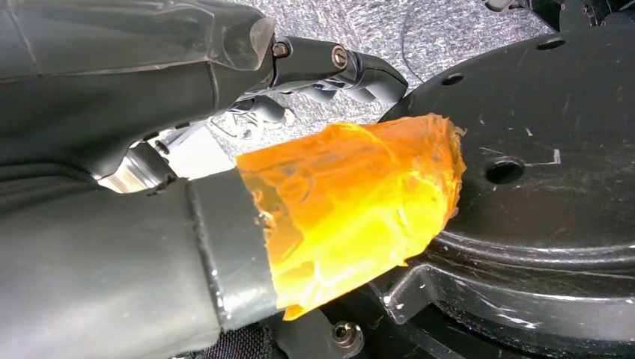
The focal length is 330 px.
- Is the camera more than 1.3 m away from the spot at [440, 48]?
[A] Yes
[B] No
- [B]
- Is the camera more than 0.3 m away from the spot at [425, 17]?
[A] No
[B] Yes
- [B]
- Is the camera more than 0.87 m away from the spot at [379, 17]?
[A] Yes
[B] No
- [B]
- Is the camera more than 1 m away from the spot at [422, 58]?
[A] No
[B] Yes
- [A]
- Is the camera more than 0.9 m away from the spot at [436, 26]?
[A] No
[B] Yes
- [A]
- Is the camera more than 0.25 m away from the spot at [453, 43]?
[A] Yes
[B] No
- [A]
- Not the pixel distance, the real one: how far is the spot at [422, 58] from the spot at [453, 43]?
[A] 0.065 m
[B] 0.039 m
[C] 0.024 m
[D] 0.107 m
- [A]
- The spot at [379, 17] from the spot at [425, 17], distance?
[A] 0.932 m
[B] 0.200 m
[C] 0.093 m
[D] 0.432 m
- [C]
